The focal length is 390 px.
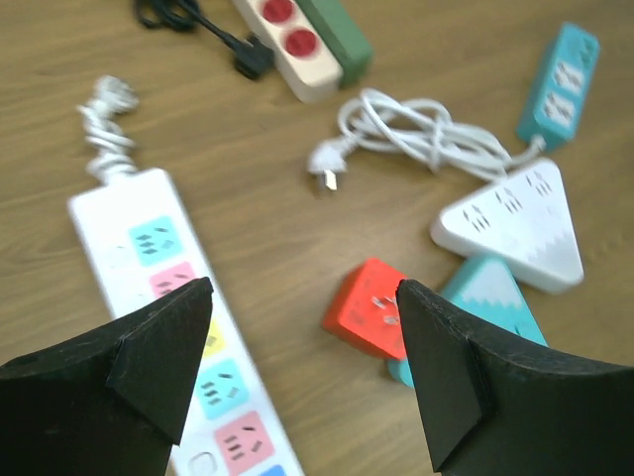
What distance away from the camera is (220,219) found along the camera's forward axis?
0.351 metres

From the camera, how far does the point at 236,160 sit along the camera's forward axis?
37.0cm

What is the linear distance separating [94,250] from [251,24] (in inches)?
11.07

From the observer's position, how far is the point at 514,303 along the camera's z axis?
330 millimetres

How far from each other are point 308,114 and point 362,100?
0.065 m

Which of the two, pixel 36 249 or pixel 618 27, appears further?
pixel 618 27

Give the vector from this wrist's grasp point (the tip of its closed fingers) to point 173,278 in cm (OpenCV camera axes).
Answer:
(-10.8, 1.1, 15.2)

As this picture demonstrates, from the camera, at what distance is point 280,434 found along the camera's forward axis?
0.284 m

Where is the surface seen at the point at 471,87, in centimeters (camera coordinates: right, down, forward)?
(17.4, -18.0, 44.4)

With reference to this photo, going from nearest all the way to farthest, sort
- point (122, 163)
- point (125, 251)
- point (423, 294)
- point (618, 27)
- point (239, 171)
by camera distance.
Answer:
point (423, 294), point (125, 251), point (122, 163), point (239, 171), point (618, 27)

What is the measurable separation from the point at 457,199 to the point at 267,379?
10.05 inches

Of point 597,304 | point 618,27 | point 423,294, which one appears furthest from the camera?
point 618,27

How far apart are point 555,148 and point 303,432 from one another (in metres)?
0.406

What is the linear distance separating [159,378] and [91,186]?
11.73 inches

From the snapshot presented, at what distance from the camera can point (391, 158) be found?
399 millimetres

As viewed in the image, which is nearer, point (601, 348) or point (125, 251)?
point (125, 251)

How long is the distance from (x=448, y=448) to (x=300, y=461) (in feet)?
0.825

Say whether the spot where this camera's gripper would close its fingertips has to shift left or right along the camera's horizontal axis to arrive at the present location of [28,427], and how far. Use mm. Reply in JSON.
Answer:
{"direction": "left", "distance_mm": 38}

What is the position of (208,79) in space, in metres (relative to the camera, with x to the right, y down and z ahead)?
(-0.112, -0.165, 0.388)

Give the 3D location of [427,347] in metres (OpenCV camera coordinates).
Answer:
(0.031, 0.030, 0.112)

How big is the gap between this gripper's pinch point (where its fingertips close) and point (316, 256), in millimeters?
208

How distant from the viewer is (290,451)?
28.2cm

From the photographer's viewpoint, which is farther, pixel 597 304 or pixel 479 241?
pixel 597 304

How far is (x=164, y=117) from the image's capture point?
36.9 centimetres

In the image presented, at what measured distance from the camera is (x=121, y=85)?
1.174 ft

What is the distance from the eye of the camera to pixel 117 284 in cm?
29.3

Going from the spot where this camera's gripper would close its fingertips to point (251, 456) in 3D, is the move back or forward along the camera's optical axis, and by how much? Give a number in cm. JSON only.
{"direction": "forward", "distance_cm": 12.7}
